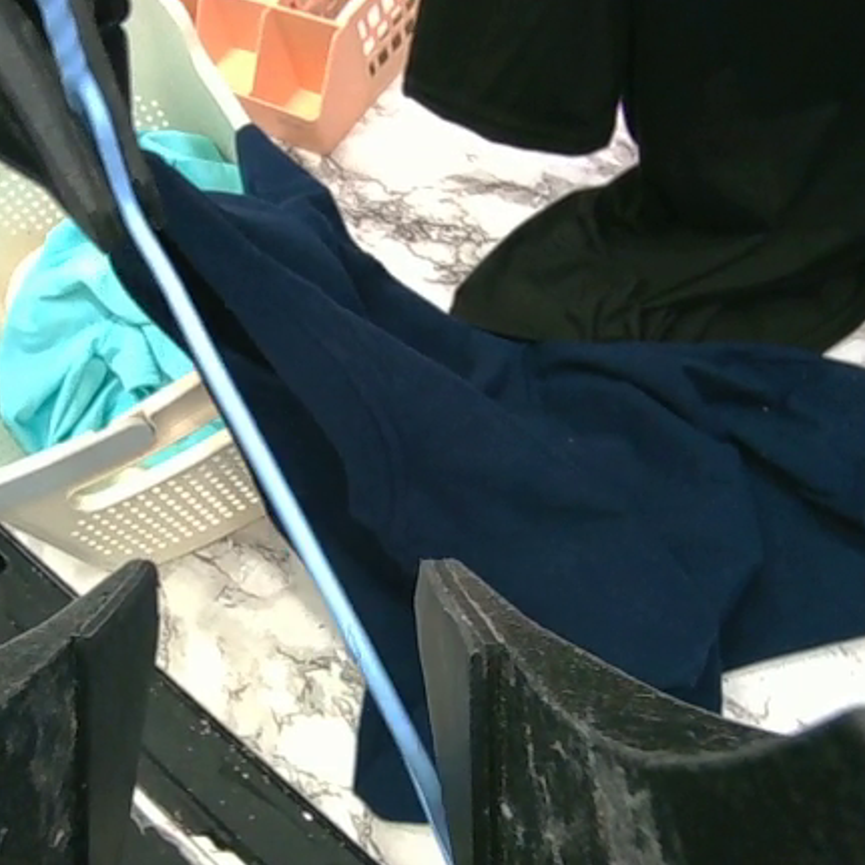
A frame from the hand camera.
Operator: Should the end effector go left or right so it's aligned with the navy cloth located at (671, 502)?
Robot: right
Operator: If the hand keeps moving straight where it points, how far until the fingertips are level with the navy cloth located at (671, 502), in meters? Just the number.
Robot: 0.20
